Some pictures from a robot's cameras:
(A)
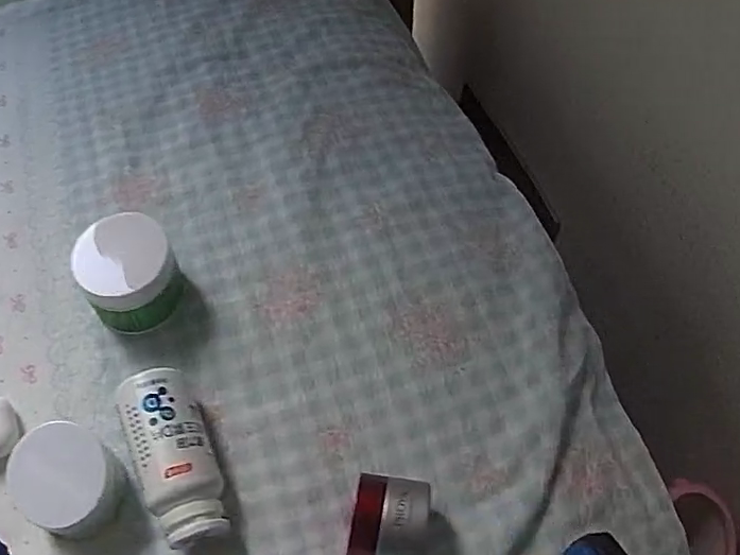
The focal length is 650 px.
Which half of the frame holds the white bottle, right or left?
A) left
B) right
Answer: A)
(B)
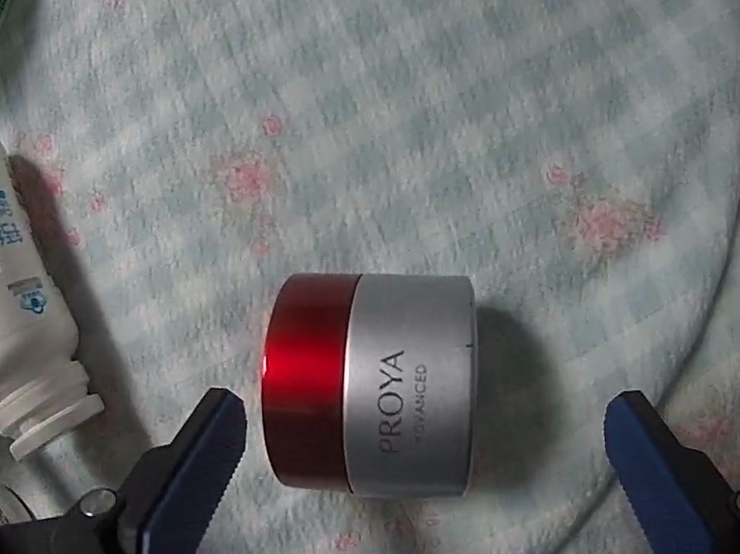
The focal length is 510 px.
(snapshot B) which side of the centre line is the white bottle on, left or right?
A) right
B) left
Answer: B)
